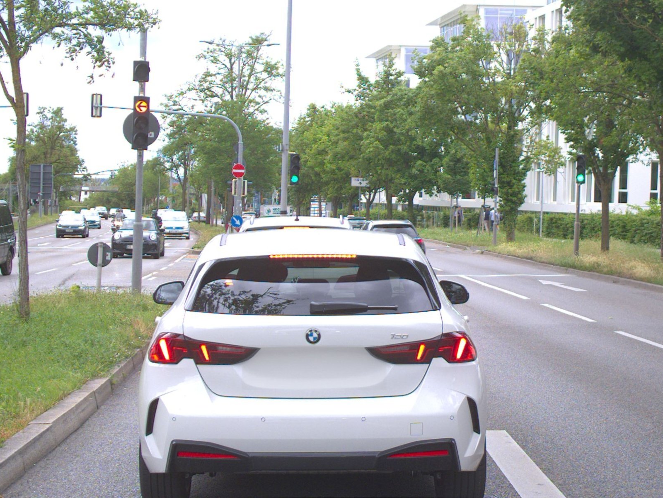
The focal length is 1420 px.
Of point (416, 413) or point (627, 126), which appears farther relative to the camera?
point (627, 126)

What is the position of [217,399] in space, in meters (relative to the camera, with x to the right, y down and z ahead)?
(-0.55, 0.72, 6.84)

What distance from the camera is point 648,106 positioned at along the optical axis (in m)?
38.5

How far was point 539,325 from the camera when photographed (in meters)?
20.8

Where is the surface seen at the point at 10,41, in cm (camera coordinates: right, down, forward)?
(-360, -231, 1596)

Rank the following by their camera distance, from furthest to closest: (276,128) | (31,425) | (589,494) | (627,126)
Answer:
(276,128)
(627,126)
(31,425)
(589,494)

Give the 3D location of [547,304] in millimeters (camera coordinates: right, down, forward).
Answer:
(3940, 999, 25875)

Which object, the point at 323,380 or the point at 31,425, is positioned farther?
the point at 31,425

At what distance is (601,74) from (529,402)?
27.4 meters

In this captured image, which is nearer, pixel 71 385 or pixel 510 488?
pixel 510 488

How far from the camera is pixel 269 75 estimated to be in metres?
77.2

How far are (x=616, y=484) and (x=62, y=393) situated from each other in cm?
438

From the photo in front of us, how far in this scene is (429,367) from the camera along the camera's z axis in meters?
6.98

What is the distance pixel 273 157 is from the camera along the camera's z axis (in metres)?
68.2

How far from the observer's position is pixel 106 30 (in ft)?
54.8

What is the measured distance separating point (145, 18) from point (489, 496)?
34.1 feet

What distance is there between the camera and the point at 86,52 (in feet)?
53.1

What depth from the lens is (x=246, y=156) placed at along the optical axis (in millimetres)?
65044

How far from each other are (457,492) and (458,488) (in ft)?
0.07

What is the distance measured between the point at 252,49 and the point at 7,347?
65014 millimetres

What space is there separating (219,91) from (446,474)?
74031 mm

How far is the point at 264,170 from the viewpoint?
6700 cm

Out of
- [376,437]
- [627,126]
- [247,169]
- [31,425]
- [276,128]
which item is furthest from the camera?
[276,128]
